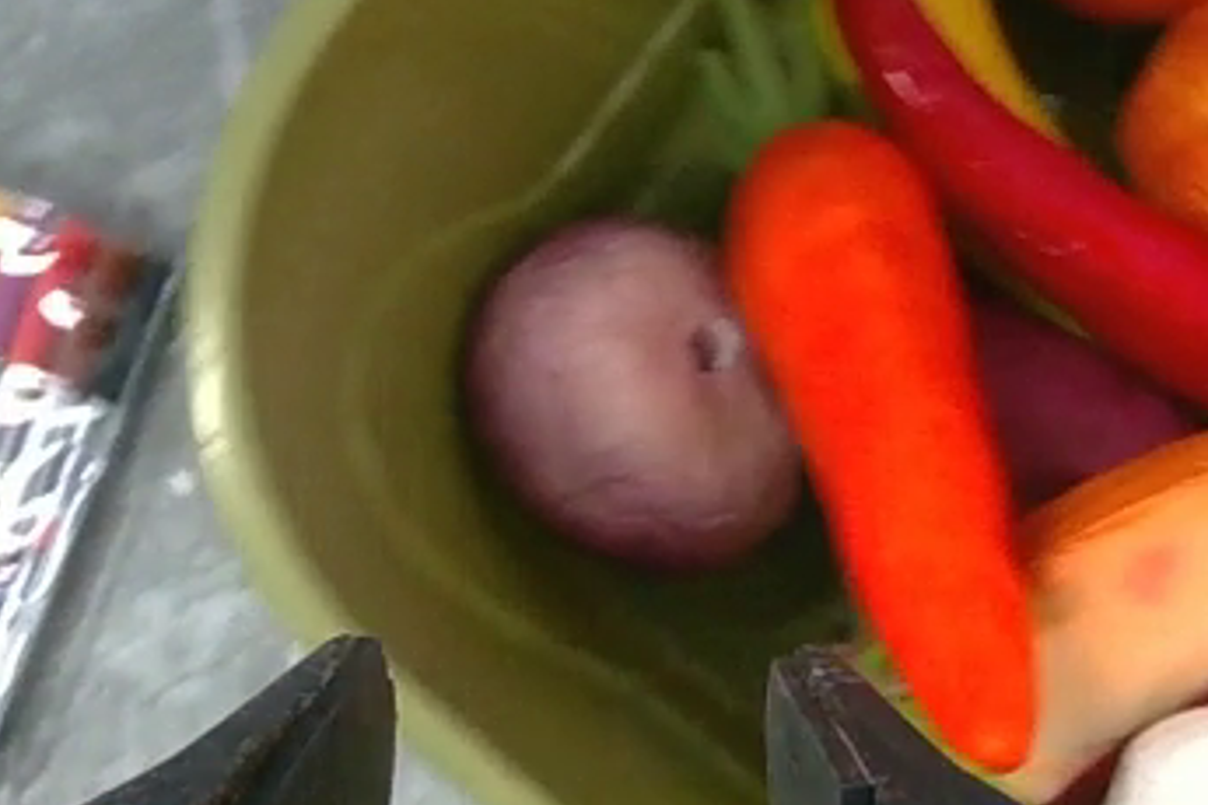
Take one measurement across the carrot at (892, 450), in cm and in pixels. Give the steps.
True size ≈ 3.0 cm
Edges: (810, 474), (988, 422)
Size in the image = √((988 - 810)² + (474 - 422)²) = 185 px
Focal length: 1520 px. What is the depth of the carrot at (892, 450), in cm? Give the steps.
Depth = focal length × true size / size in the image = 1520 × 3.0 / 185 = 24.6 cm
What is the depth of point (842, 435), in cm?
25.1
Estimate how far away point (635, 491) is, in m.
0.292
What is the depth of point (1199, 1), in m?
0.306
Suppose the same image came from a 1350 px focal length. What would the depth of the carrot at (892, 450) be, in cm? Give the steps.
Depth = focal length × true size / size in the image = 1350 × 3.0 / 185 = 21.9 cm
